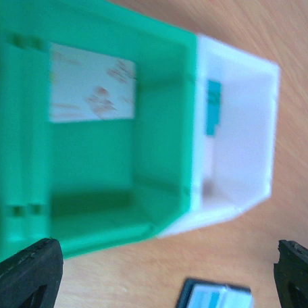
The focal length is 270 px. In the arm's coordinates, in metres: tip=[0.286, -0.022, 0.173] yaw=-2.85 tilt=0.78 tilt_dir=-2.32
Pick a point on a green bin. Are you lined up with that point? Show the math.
Green bin: at (108, 183)
Spot straight below the gripper: (42, 186)
Gap right in the picture ~ 0.060 m
Gap up in the picture ~ -0.003 m
Picture right, in the arm's axes = (cos(yaw), sin(yaw)) = (cos(-2.85), sin(-2.85)) = (-0.958, -0.287)
Picture up, in the arm's axes = (-sin(yaw), cos(yaw)) = (0.287, -0.958)
Move = gap right * picture right + gap up * picture up = 0.060 * (-0.958, -0.287) + (-0.003) * (0.287, -0.958) = (-0.058, -0.014) m
Goal = tip + move = (0.286, -0.022) + (-0.058, -0.014) = (0.228, -0.036) m
Distance to move = sqrt((-0.058)**2 + (-0.014)**2) = 0.060 m
Lined up (within 0.02 m)? 0.060 >= 0.02, so no
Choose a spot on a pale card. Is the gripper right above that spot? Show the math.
Pale card: at (92, 91)
Spot straight below the gripper: (42, 186)
Gap right in the picture ~ 0.042 m
Gap up in the picture ~ 0.081 m
Picture right, in the arm's axes = (cos(yaw), sin(yaw)) = (cos(-2.85), sin(-2.85)) = (-0.958, -0.287)
Picture up, in the arm's axes = (-sin(yaw), cos(yaw)) = (0.287, -0.958)
Move = gap right * picture right + gap up * picture up = 0.042 * (-0.958, -0.287) + 0.081 * (0.287, -0.958) = (-0.017, -0.090) m
Goal = tip + move = (0.286, -0.022) + (-0.017, -0.090) = (0.269, -0.112) m
Distance to move = sqrt((-0.017)**2 + (-0.090)**2) = 0.092 m
Lined up (within 0.02 m)? 0.092 >= 0.02, so no
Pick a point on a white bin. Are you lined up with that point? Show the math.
White bin: at (249, 135)
Spot straight below the gripper: (42, 186)
Gap right in the picture ~ 0.201 m
Gap up in the picture ~ 0.044 m
Picture right, in the arm's axes = (cos(yaw), sin(yaw)) = (cos(-2.85), sin(-2.85)) = (-0.958, -0.287)
Picture up, in the arm's axes = (-sin(yaw), cos(yaw)) = (0.287, -0.958)
Move = gap right * picture right + gap up * picture up = 0.201 * (-0.958, -0.287) + 0.044 * (0.287, -0.958) = (-0.180, -0.100) m
Goal = tip + move = (0.286, -0.022) + (-0.180, -0.100) = (0.106, -0.122) m
Distance to move = sqrt((-0.180)**2 + (-0.100)**2) = 0.206 m
Lined up (within 0.02 m)? 0.206 >= 0.02, so no
